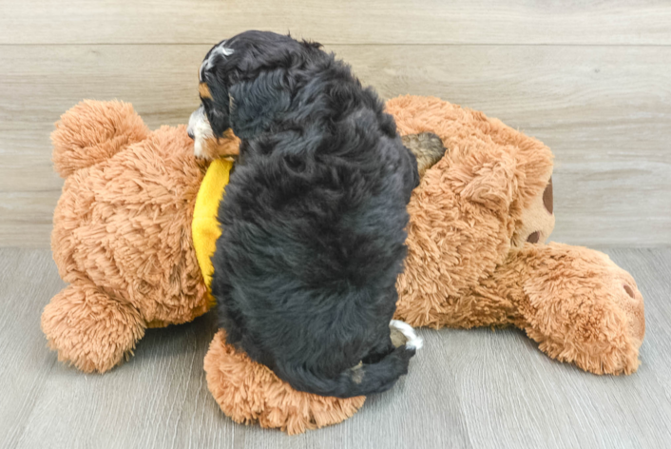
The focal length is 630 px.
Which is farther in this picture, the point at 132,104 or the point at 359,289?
the point at 132,104

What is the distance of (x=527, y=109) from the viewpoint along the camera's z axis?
3.33 feet

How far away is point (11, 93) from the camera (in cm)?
100

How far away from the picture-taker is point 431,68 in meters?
0.98

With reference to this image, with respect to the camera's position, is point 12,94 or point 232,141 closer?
point 232,141

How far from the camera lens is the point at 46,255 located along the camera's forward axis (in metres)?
1.10

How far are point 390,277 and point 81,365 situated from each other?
42 cm

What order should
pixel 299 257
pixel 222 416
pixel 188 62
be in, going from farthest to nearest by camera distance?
1. pixel 188 62
2. pixel 222 416
3. pixel 299 257

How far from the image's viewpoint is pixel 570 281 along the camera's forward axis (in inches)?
33.1

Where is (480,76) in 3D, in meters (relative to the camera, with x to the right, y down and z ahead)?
(0.23, -0.24, 0.99)

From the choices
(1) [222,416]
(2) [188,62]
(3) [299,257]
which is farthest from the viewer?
(2) [188,62]

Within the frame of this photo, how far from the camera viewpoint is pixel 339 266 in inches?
24.7

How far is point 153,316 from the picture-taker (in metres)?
0.82

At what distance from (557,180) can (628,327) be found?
332mm

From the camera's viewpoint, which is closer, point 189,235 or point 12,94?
point 189,235

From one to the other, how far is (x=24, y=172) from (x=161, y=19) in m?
0.36

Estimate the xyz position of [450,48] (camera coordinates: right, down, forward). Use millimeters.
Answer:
(179, -275, 971)

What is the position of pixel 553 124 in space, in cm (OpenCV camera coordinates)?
(36, -17, 103)

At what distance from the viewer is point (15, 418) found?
2.46ft

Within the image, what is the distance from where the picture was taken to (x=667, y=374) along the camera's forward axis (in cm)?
83

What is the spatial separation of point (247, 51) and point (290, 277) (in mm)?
239

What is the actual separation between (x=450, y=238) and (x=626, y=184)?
444 mm

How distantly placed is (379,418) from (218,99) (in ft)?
1.34
